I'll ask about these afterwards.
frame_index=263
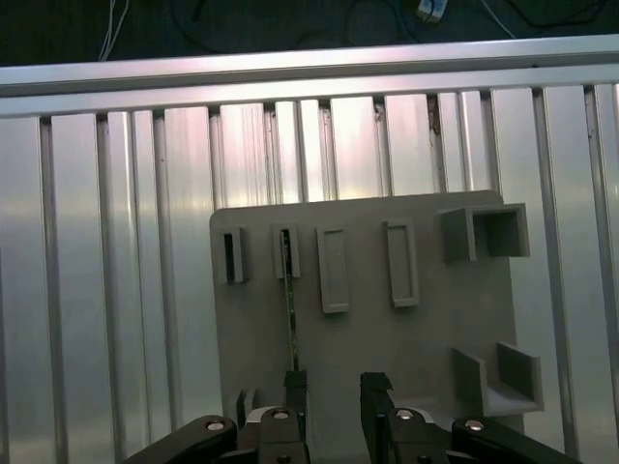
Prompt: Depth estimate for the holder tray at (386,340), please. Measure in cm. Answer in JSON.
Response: {"result_cm": 26.2}

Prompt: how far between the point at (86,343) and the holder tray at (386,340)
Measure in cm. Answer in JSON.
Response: {"result_cm": 20.8}

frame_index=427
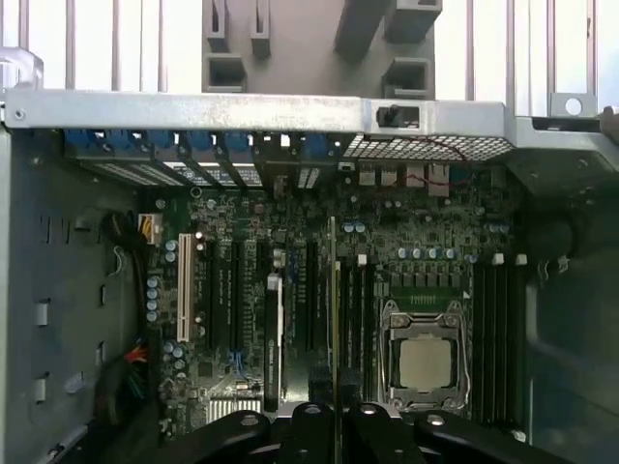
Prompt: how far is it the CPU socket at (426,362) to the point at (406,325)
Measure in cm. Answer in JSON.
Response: {"result_cm": 3.5}

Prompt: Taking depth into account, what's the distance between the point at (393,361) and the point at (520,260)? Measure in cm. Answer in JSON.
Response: {"result_cm": 13.4}

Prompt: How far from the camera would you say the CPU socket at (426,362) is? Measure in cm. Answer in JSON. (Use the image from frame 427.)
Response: {"result_cm": 31.7}

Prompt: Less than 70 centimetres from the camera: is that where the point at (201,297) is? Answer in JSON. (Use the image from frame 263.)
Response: {"result": true}

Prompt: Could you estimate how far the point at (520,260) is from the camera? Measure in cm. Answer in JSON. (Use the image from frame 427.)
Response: {"result_cm": 31.2}

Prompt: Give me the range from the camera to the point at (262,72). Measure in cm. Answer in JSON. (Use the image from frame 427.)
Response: {"result_cm": 33.4}

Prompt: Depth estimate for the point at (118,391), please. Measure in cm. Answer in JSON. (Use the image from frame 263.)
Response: {"result_cm": 26.4}

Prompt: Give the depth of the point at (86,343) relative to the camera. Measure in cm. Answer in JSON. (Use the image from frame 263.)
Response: {"result_cm": 26.4}

